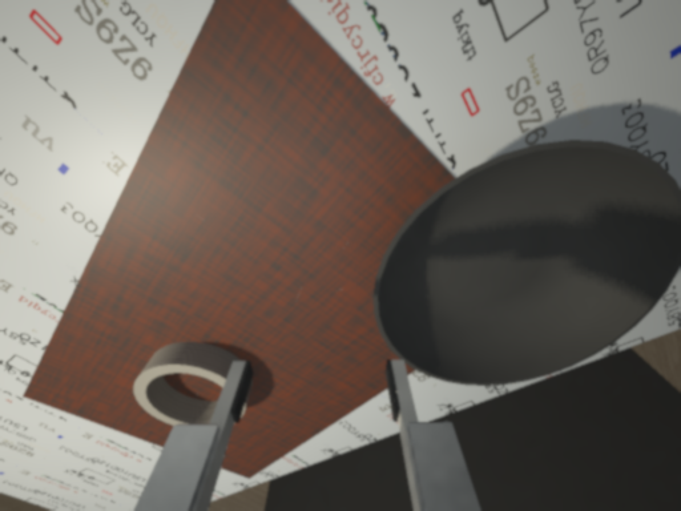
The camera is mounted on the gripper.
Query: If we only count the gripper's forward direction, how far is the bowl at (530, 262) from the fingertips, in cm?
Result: The bowl at (530, 262) is 8.1 cm ahead.
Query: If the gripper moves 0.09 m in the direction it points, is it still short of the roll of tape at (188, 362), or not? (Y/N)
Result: N.
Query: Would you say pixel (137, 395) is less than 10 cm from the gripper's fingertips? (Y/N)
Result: N.
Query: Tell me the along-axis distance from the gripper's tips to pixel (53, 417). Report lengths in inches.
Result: About 3.5 in, forward only.
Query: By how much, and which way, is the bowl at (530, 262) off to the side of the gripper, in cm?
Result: 14.4 cm right, roughly.
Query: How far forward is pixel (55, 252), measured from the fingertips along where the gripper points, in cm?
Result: Pixel (55, 252): 9.1 cm.
